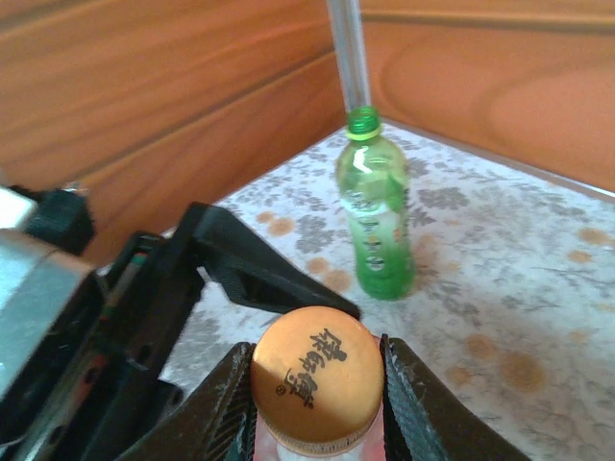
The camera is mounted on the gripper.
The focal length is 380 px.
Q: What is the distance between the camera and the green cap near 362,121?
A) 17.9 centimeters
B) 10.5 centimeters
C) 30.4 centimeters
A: C
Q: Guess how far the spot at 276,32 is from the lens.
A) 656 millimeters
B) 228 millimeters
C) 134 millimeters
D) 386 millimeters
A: A
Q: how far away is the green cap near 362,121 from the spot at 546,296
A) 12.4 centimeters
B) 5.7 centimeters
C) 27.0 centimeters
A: C
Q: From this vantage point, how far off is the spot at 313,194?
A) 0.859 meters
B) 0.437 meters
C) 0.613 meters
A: C
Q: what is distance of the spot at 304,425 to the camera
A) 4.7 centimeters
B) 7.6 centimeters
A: B
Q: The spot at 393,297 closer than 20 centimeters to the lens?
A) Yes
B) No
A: B
